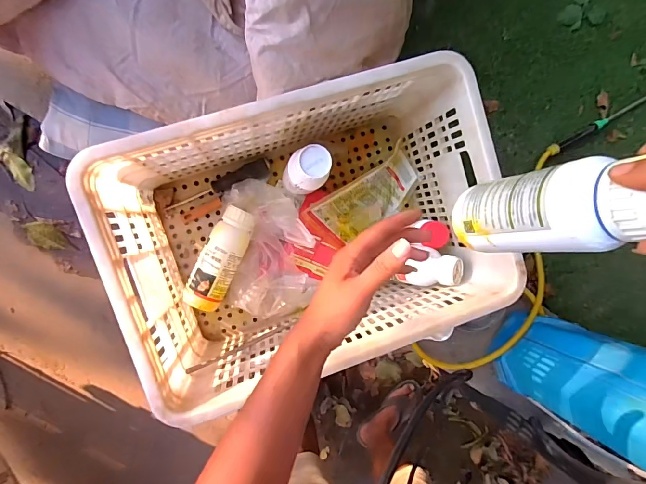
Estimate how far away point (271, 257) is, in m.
0.635
